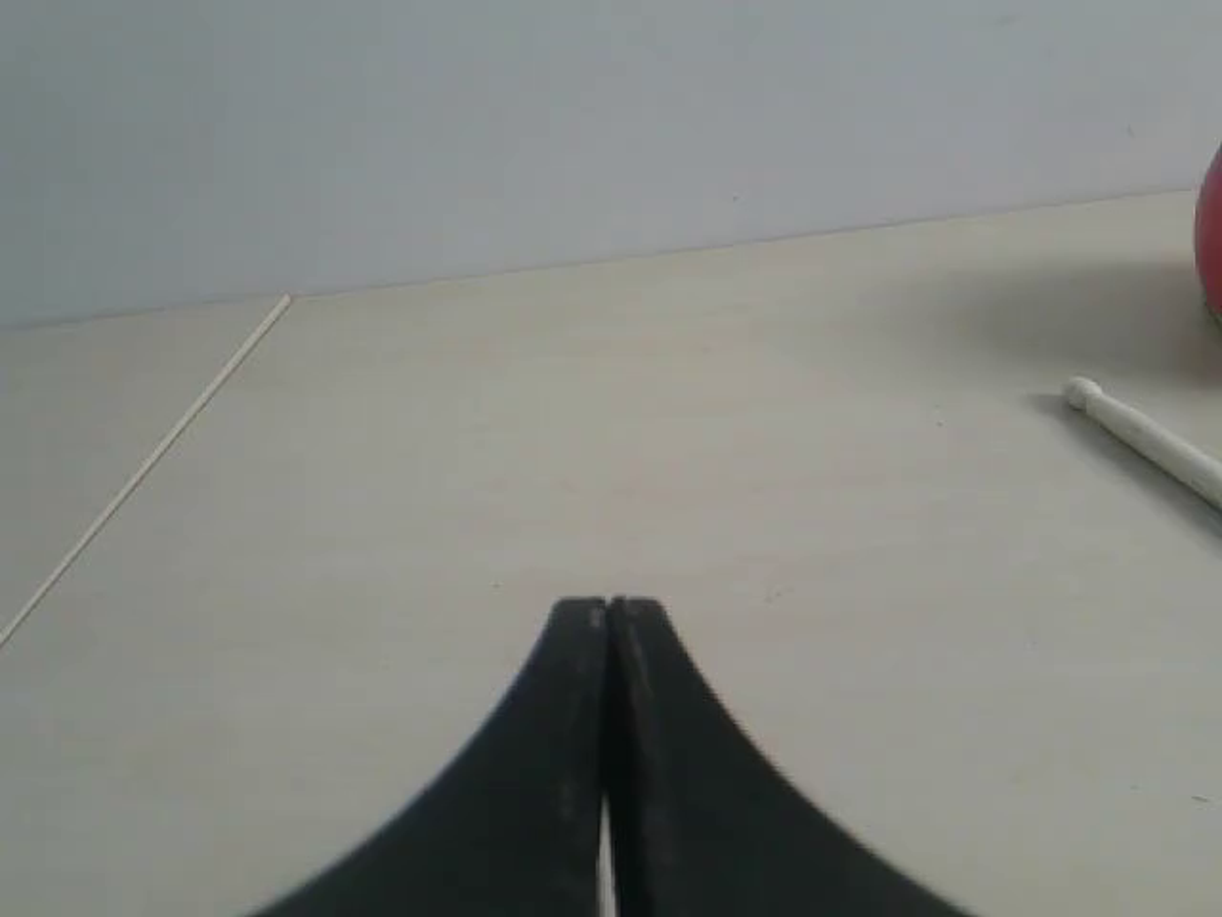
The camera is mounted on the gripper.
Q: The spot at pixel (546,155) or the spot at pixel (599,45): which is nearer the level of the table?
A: the spot at pixel (546,155)
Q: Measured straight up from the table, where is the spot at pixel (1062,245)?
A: ~0.0cm
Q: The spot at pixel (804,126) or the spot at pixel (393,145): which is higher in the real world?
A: the spot at pixel (393,145)
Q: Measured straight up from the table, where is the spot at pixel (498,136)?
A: ~10.0cm
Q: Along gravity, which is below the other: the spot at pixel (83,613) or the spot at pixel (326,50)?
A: the spot at pixel (83,613)
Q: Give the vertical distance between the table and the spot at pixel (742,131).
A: ~7.9cm
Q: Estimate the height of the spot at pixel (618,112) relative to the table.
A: ~10.4cm
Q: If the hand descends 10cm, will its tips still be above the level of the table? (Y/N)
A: Y
